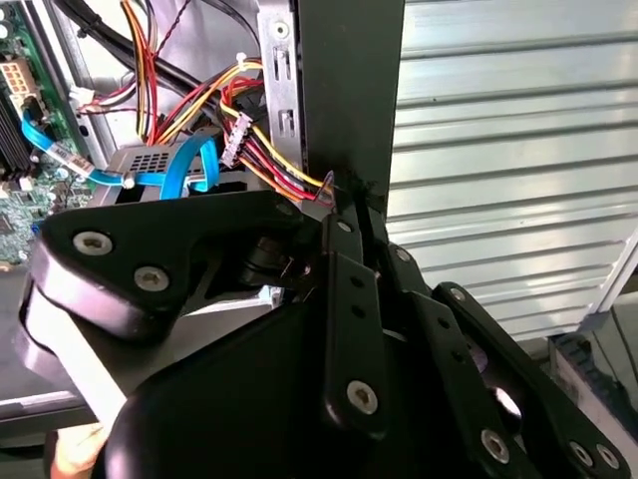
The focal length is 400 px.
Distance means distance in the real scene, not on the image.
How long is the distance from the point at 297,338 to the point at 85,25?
0.730 ft

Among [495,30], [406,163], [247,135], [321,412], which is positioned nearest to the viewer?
[321,412]

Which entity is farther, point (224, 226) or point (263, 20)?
point (263, 20)

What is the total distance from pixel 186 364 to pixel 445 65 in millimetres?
331

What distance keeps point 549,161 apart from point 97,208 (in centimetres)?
43.4

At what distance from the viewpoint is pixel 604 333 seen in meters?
0.634

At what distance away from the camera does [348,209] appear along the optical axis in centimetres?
13.6

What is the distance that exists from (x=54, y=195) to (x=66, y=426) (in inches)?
6.75

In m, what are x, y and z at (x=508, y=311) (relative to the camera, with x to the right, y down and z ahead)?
(0.264, 0.103, 0.541)

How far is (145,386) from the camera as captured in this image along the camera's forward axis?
60mm

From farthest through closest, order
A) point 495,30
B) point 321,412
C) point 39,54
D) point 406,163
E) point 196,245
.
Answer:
point 406,163, point 495,30, point 39,54, point 196,245, point 321,412

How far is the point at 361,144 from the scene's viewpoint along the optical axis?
16.1 centimetres

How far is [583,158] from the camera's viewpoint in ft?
1.331

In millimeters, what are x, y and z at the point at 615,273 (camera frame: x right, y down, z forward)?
(403, 49, 527)

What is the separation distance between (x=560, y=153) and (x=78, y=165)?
0.429m

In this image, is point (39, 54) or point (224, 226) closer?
point (224, 226)

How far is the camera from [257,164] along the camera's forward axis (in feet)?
0.536

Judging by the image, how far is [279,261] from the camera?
0.371 feet

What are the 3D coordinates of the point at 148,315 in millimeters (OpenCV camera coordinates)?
(-29, 13, 67)

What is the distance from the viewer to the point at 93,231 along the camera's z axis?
0.075 m

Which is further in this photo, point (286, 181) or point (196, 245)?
point (286, 181)

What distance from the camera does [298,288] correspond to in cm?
10.9

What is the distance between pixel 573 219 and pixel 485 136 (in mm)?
179
